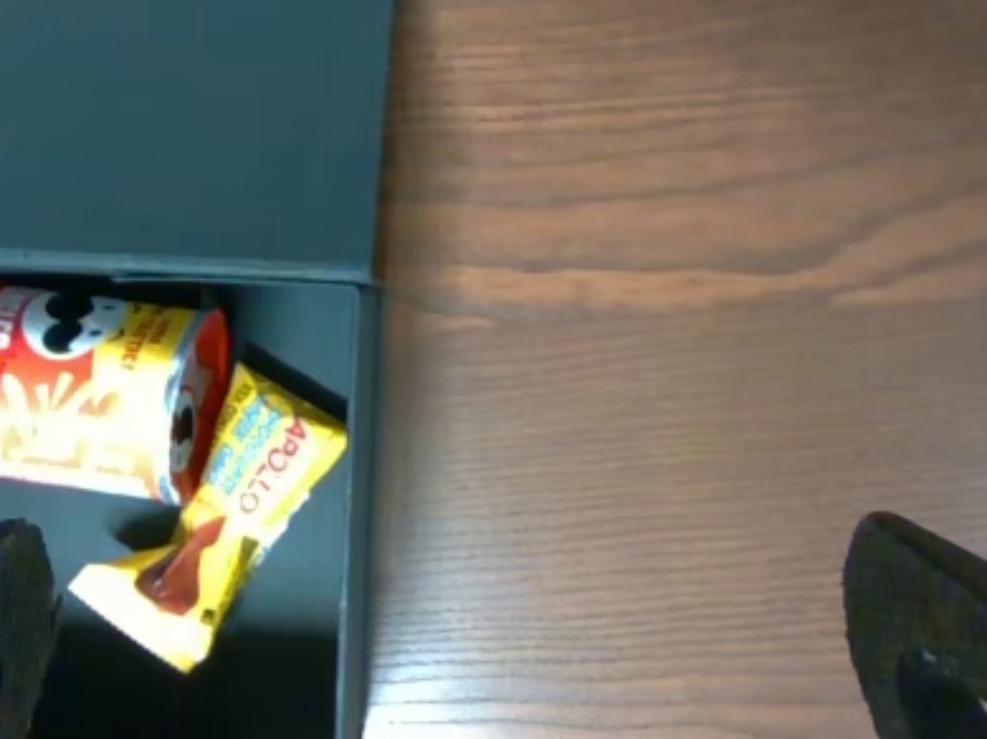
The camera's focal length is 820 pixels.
### Does the can at [41, 385] sit on the left-hand side of the gripper in this picture? Answer in JSON.
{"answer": true}

